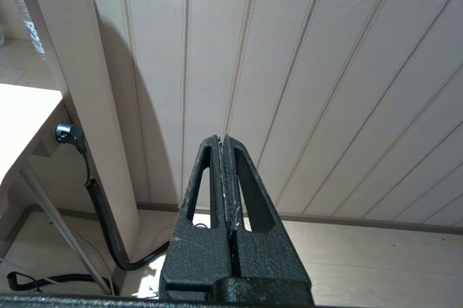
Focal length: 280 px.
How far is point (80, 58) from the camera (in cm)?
44.1
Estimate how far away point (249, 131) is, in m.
0.707
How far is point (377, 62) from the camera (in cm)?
52.7
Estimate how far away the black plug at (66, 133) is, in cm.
42.5
